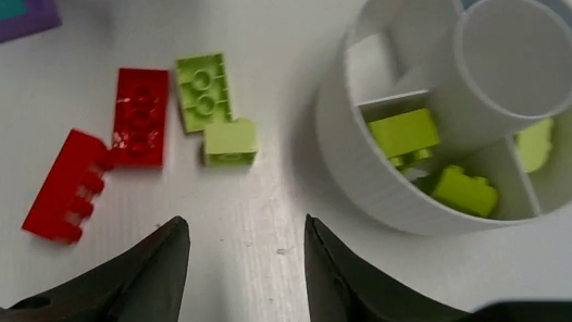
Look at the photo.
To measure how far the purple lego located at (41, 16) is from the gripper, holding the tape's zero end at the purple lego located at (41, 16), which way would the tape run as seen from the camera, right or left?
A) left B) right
B

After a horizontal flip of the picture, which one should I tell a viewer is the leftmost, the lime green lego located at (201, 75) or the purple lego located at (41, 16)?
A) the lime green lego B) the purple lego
A

